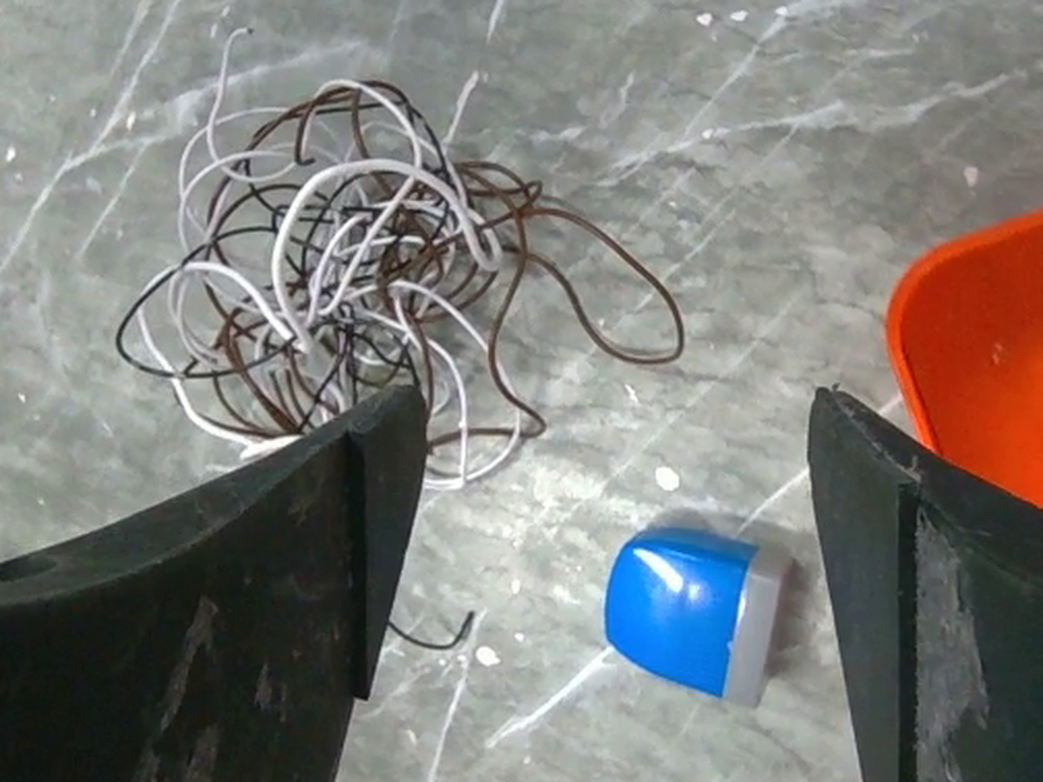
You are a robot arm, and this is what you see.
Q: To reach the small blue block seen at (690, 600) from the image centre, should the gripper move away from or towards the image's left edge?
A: away from
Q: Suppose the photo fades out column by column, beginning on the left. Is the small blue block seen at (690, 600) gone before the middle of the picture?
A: no
